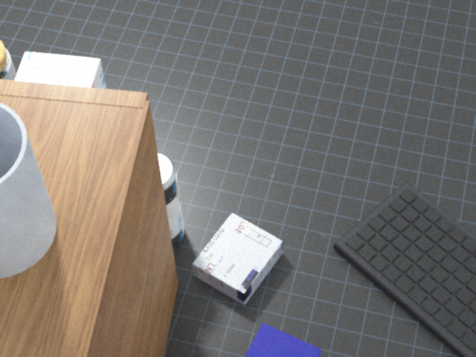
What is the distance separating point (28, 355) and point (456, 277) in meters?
0.55

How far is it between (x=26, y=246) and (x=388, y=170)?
585 mm

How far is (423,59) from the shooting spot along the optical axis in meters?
1.22

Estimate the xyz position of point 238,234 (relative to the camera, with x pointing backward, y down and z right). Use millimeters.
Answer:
(-1035, 65, 0)

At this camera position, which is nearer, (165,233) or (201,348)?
(165,233)

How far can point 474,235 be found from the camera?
1046 millimetres

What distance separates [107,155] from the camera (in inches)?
28.63

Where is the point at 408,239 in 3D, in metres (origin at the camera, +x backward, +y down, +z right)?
(-1.042, 0.071, 0.200)

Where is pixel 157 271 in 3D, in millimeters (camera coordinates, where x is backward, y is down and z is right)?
(-882, 92, -80)

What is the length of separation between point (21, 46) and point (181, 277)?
0.44m

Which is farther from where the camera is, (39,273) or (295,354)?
(295,354)

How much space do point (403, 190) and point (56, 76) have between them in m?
0.43

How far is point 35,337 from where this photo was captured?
25.05 inches

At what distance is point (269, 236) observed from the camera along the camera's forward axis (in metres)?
1.03

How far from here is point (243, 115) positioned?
1.17m

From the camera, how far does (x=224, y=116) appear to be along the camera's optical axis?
1173 mm

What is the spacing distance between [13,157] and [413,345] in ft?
1.70

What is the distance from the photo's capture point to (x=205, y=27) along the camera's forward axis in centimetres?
126.5

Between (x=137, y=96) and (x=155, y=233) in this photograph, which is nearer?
(x=137, y=96)

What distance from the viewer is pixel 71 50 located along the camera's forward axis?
1245 mm

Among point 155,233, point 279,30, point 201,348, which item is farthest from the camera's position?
point 279,30

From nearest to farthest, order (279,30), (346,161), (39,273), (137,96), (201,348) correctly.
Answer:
(39,273) < (137,96) < (201,348) < (346,161) < (279,30)

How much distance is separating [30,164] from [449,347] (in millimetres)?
561
